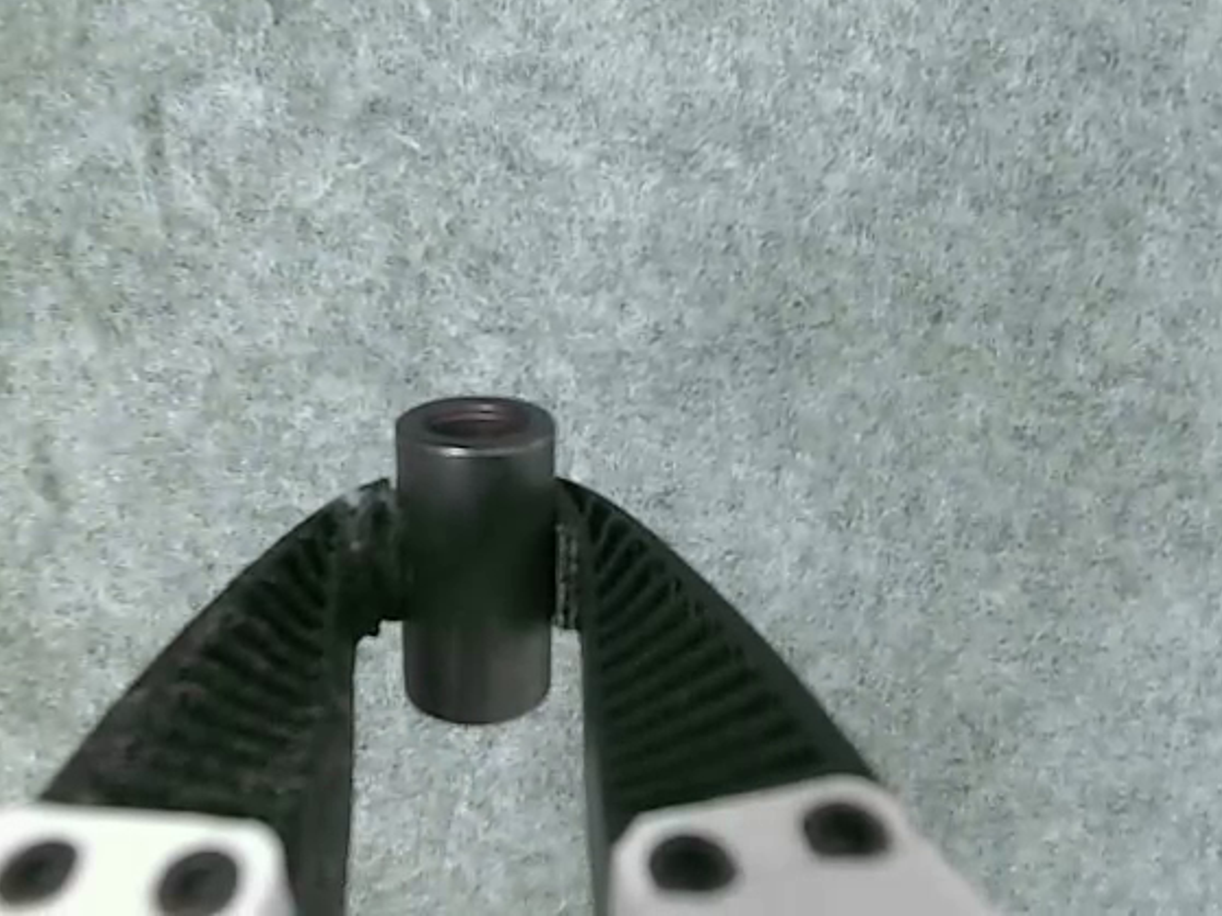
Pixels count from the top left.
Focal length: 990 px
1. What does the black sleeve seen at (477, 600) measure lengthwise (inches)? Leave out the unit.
1.7
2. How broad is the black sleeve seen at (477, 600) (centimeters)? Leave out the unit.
1.9
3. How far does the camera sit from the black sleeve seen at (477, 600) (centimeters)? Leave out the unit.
12.5
